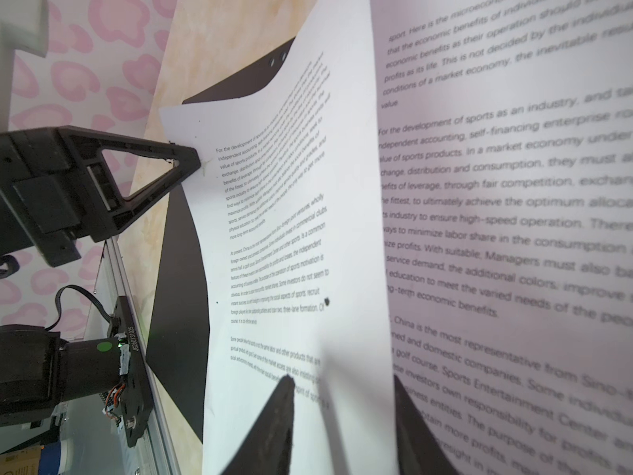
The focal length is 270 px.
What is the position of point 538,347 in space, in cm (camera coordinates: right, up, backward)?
(7.3, -3.4, -8.2)

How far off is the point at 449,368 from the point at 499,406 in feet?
0.061

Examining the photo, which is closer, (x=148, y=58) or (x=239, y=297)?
(x=239, y=297)

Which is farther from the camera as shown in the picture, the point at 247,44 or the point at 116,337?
the point at 116,337

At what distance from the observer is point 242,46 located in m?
0.257

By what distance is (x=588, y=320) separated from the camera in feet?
0.244

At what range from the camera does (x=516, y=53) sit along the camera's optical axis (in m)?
0.094

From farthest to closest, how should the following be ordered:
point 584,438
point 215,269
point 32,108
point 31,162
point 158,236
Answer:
point 32,108 > point 158,236 > point 215,269 > point 31,162 > point 584,438

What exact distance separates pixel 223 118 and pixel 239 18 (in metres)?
0.114

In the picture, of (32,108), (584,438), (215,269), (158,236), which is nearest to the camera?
(584,438)

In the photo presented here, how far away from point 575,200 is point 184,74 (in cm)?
42.6

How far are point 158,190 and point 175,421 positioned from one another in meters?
0.212

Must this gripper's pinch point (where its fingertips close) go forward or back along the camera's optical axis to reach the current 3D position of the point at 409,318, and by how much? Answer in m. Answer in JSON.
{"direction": "forward", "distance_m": 0.020}

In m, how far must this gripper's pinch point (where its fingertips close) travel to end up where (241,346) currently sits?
0.117

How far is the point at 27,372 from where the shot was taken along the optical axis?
0.962 ft

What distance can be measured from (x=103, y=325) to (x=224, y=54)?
1.671 ft

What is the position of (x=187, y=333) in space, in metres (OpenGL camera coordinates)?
(-0.124, -0.087, -0.269)

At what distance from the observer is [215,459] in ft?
0.685

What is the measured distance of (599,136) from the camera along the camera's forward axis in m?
0.076

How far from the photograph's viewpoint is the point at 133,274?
0.433 m

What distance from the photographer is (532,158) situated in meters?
0.088

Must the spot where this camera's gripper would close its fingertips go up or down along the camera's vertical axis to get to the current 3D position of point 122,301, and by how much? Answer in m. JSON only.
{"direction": "down", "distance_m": 0.041}

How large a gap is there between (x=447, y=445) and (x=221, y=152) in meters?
0.230

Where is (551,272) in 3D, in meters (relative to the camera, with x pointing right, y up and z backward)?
(0.077, -0.011, -0.081)

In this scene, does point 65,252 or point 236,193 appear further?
point 236,193

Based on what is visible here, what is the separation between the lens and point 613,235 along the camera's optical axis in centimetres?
7.2

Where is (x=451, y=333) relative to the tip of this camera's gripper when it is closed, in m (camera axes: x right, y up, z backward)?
(0.047, 0.015, -0.007)
